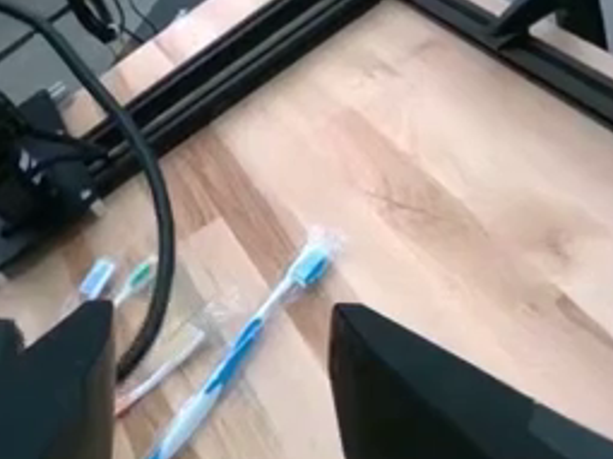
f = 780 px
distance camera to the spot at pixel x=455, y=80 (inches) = 23.4
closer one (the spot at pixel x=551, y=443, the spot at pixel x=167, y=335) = spot at pixel x=551, y=443
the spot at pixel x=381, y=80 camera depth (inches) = 24.6
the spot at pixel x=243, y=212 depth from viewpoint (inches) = 23.2
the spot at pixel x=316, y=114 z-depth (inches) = 24.7
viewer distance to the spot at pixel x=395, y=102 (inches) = 23.8
